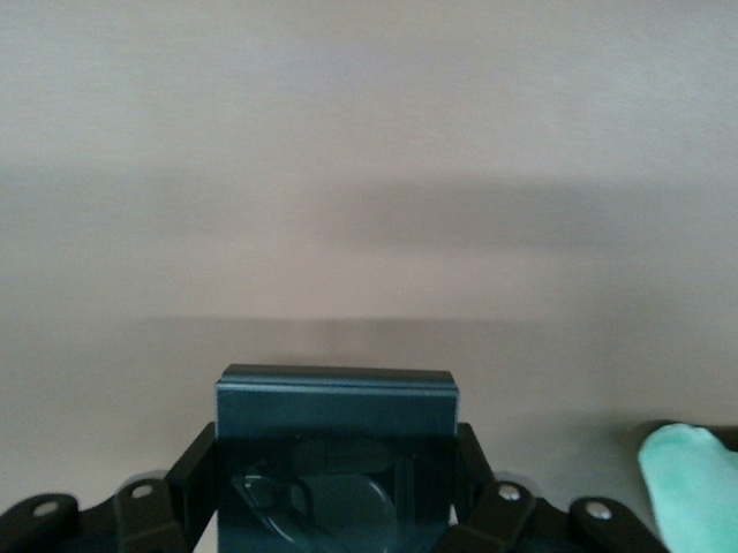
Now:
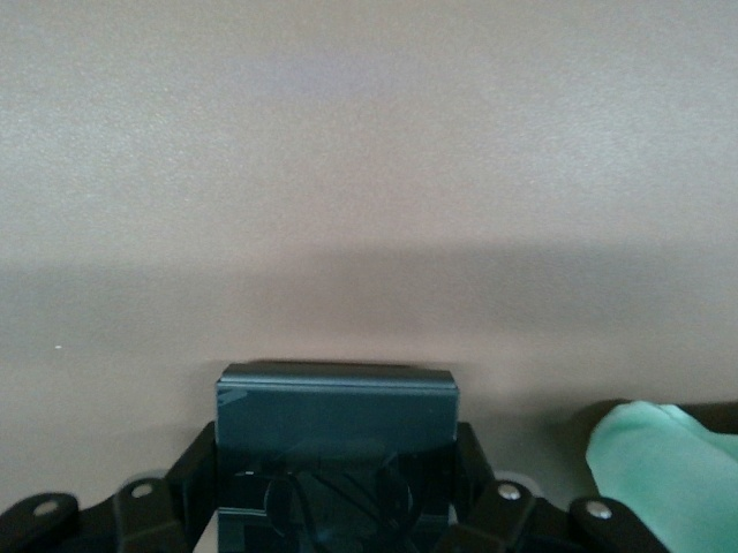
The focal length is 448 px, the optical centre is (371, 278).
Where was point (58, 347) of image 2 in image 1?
hidden
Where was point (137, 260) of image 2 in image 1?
[364, 316]
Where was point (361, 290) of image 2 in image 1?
[507, 341]
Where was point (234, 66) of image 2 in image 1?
[446, 193]
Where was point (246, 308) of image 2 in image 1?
[430, 349]
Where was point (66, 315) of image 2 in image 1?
[312, 348]
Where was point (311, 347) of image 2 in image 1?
[469, 375]
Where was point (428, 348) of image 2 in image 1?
[545, 379]
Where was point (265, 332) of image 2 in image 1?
[441, 364]
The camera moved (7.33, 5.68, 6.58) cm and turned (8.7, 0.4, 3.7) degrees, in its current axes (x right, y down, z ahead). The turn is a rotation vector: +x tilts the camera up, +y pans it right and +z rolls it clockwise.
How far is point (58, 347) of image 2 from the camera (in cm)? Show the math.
In image 1: hidden, so can't triangulate
Estimated depth ~ 14.7 cm
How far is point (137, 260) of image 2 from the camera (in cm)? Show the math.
In image 1: (364, 316)
Lens distortion: small
Corrected for the turn = (364, 316) rotated by (-8.7, -0.4, -3.7) degrees = (365, 386)
Parallax in x = 365 - 137 = 228 px
Pixels from centre = 365 - 371 = -6 px
Depth = (focal length * move right - pixels from centre * move ahead) / parallax = (448 * 7.33 - (-6) * 6.58) / 228 = (3283.84 - (-39.48)) / 228 = 3323.32 / 228 = 14.6 cm
